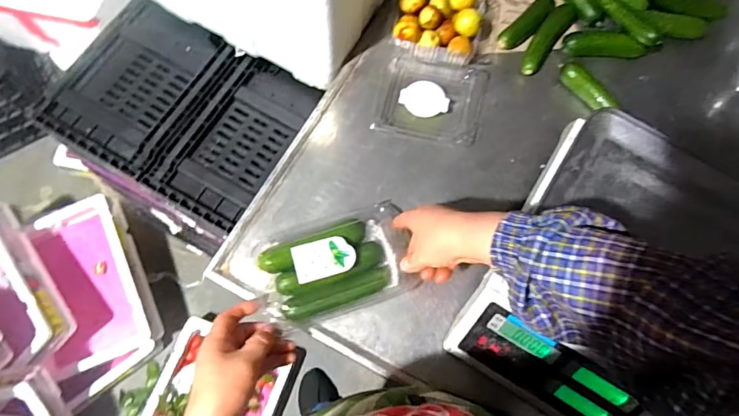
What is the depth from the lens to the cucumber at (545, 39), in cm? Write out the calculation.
Edge pixels: (571, 5), (520, 72)
Real size parallel to the image plane: about 11.9 cm
Size in pixels = sqrt((571 - 520)^2 + (72 - 5)^2) = 84 px
Focal length: about 470 px
Depth = focal length * real size / size in pixels = 470 * 11.9 / 84 = 66.6 cm
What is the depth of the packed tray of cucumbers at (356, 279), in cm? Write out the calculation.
Edge pixels: (262, 298), (408, 238)
Real size parallel to the image plane: about 18.2 cm
Size in pixels = sqrt((408 - 262)^2 + (298 - 238)^2) = 158 px
Depth = focal length * real size / size in pixels = 470 * 18.2 / 158 = 54.1 cm
